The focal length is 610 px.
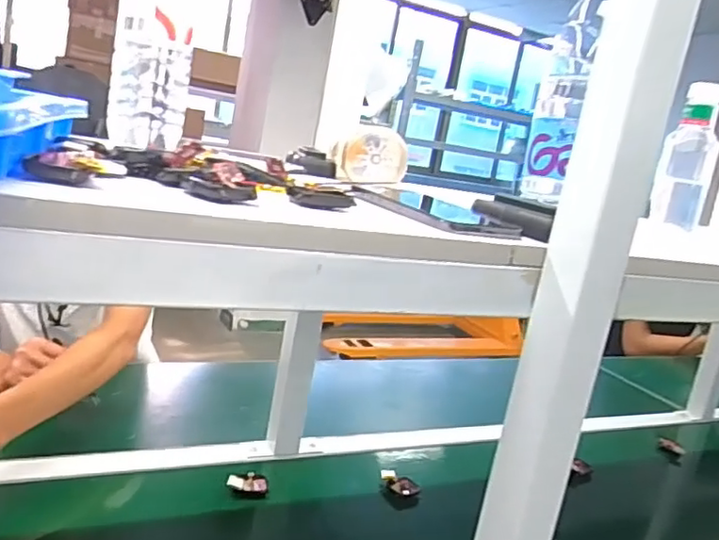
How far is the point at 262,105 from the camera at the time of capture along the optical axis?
8.521 ft

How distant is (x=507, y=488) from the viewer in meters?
0.479

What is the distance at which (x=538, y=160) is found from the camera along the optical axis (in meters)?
0.545

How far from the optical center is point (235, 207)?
376 millimetres

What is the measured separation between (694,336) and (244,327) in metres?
1.849

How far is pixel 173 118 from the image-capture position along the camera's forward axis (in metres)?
0.573

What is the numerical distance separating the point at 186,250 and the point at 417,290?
162 millimetres

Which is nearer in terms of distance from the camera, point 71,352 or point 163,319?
point 71,352

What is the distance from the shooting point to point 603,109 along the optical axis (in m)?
0.420

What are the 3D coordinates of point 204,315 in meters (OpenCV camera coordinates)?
(-0.732, 0.211, 2.840)

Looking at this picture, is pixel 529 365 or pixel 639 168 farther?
pixel 529 365

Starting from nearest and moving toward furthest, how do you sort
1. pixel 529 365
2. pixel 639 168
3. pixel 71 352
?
pixel 639 168, pixel 529 365, pixel 71 352

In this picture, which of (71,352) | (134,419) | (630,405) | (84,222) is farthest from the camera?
(630,405)

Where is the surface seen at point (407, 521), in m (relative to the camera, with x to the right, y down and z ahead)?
(0.063, 0.337, 0.841)

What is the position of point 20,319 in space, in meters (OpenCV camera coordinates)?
(-0.582, 0.086, 1.022)

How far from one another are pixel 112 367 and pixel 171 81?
44.3cm

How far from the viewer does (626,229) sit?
0.426 metres

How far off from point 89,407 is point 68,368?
0.476ft

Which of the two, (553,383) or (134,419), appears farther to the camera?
(134,419)

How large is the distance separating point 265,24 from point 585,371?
2.507 meters

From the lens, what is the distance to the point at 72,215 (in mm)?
303

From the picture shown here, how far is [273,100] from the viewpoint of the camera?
2.548m

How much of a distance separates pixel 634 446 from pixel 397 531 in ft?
2.605
